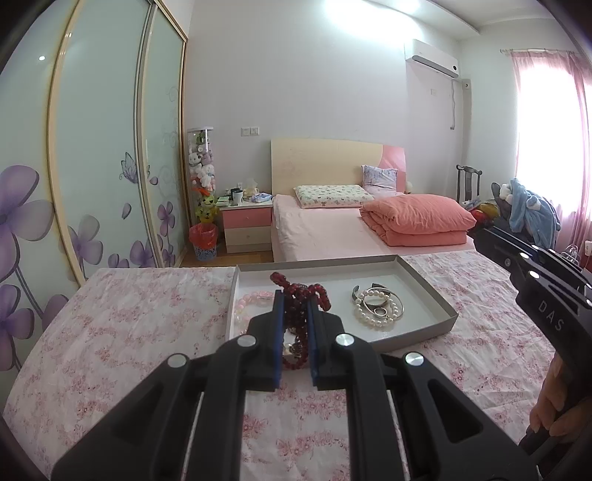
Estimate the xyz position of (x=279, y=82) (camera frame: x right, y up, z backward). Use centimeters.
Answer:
(-15.2, 155.1, -182.1)

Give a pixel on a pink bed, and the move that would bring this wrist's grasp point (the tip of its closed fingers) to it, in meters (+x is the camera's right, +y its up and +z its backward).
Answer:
(333, 229), offset (0.248, 0.109, -1.327)

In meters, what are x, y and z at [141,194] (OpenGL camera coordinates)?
(-1.009, 0.306, -1.221)

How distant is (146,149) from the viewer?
1.183m

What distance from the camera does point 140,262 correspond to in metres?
1.211

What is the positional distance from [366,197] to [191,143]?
1654mm

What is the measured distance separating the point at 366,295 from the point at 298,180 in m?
1.947

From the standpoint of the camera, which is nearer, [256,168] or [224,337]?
[224,337]

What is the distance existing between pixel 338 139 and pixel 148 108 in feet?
5.827

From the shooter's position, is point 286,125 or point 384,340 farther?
point 286,125

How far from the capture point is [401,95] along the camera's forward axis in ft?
6.568

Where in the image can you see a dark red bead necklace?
(302,296)

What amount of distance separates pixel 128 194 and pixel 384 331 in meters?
1.428

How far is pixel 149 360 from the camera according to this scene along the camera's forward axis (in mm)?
225

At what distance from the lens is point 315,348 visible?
0.073 m

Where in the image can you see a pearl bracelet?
[377,315]

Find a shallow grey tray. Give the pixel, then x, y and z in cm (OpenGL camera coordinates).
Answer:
(434,295), at (23.4, -9.0, -32.3)

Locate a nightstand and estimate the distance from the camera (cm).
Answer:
(246, 226), 199.0 cm

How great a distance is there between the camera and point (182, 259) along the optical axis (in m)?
1.931

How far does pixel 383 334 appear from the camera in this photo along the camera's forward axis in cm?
28.6

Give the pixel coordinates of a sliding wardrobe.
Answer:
(93, 167)

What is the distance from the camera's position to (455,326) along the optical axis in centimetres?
28.1

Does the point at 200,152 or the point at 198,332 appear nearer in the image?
the point at 198,332
